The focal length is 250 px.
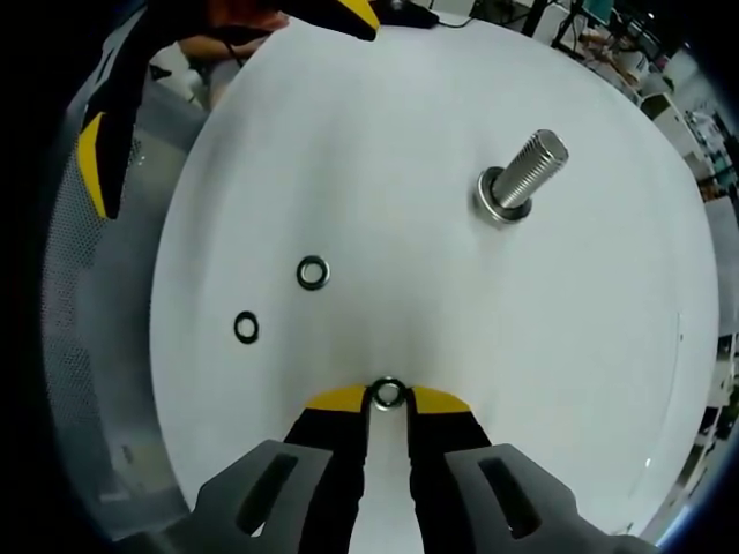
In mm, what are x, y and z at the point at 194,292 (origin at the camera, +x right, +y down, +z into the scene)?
(-123, 7, 130)

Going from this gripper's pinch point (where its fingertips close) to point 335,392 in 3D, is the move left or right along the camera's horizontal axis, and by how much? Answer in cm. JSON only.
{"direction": "left", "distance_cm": 2.2}

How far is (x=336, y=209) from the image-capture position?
13.6cm

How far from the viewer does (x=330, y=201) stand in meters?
0.137

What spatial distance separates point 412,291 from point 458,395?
0.210 ft

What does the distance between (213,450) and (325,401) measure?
12.6cm

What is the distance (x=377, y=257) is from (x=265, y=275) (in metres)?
0.065

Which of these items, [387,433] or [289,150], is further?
[289,150]

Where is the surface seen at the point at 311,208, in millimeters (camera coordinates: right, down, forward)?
(-40, -44, 136)

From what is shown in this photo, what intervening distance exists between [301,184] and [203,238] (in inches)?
3.10

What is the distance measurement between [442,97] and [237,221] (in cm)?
17.9

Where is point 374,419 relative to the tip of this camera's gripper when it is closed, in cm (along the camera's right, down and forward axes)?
(-0.6, 1.3, -0.6)

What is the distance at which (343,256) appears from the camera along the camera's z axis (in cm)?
13.2

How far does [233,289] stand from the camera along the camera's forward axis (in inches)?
5.12

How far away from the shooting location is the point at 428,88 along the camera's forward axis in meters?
0.152

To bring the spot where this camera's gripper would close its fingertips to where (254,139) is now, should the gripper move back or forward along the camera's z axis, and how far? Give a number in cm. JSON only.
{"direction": "forward", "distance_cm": 2.1}

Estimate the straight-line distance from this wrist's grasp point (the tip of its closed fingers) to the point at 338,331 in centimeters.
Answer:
4.3

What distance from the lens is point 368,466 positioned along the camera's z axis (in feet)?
0.375

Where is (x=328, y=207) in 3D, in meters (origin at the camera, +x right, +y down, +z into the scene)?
(-0.029, -0.044, 0.136)

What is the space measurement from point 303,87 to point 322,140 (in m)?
0.077

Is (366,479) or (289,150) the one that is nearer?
(366,479)

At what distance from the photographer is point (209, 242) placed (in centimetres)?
13.5

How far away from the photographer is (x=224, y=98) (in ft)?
0.517

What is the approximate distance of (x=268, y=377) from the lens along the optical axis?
12.3 cm

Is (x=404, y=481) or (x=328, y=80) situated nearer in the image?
(x=404, y=481)
